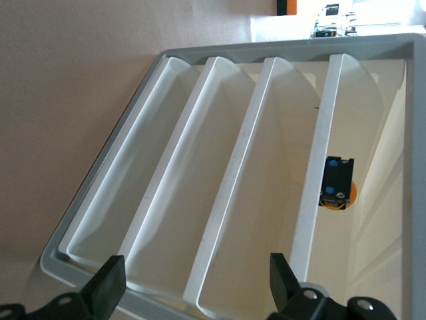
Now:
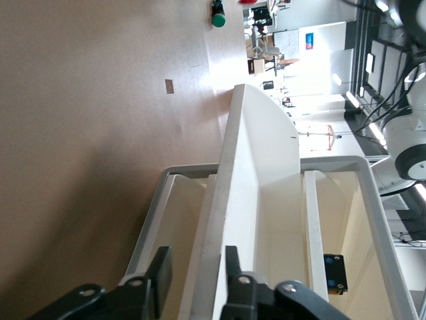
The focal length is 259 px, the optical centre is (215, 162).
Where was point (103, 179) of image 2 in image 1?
[61, 30]
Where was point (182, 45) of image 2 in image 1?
out of view
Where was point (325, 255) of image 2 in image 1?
[331, 157]
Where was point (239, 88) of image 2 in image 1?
out of view
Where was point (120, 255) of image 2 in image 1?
[90, 131]
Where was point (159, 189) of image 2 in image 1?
[150, 72]
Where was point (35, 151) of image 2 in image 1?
out of view
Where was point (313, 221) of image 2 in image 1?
[325, 115]
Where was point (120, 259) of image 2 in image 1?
[90, 136]
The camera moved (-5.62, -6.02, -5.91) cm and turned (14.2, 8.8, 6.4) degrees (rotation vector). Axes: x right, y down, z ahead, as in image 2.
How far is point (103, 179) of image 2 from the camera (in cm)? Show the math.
Match in image 1: (61, 30)
Lens distortion: small
Without the rotation = (61, 30) rotated by (-14.2, -8.8, -6.4) degrees = (7, 113)
Shift in x = 7 - 103 = -96 px
Pixels from centre = 7 - 215 = -208 px
Depth = (focal length * move right - pixels from centre * move ahead) / shift = (259 * (-5.62) - (-208) * (-5.91)) / (-96) = (-1455.58 - 1229.28) / (-96) = -2684.86 / (-96) = 28.0 cm
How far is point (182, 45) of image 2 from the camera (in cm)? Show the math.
Match in image 1: out of view, so can't triangulate
Depth: about 50.7 cm
